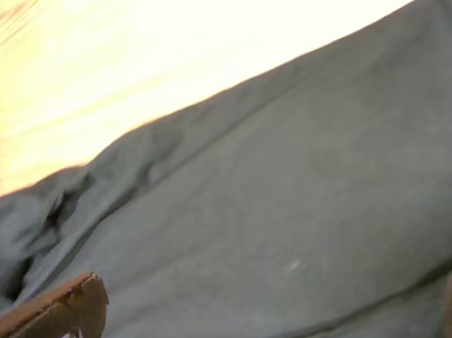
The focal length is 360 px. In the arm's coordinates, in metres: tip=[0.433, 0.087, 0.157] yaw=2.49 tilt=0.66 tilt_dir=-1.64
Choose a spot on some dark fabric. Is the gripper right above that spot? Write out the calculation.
Dark fabric: at (273, 219)
Spot straight below the gripper: (369, 239)
Offset right in the image ≈ -0.072 m
Offset up in the image ≈ 0.012 m
Image right, in the arm's axes = (cos(yaw), sin(yaw)) = (cos(2.49), sin(2.49)) = (-0.795, 0.606)
Image up, in the arm's axes = (-sin(yaw), cos(yaw)) = (-0.606, -0.795)
Move = offset right × image right + offset up × image up = -0.072 × (-0.795, 0.606) + 0.012 × (-0.606, -0.795) = (0.050, -0.053) m
Target = tip + move = (0.433, 0.087) + (0.050, -0.053) = (0.483, 0.034) m
Distance to move = √(0.050² + (-0.053)²) = 0.073 m
Lined up (within 0.02 m)? 0.073 ≥ 0.02, so no
